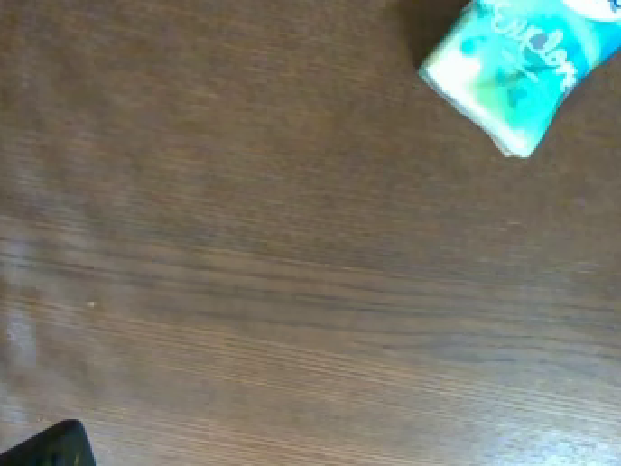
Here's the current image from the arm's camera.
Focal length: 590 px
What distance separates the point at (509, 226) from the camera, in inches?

about 9.8 inches

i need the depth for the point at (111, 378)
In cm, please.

about 28.2 centimetres

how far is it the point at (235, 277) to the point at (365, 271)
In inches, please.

about 2.3 inches

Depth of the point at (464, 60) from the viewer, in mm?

about 209 millimetres

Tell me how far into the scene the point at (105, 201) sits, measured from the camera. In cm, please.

about 26.3 centimetres

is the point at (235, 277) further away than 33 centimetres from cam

no

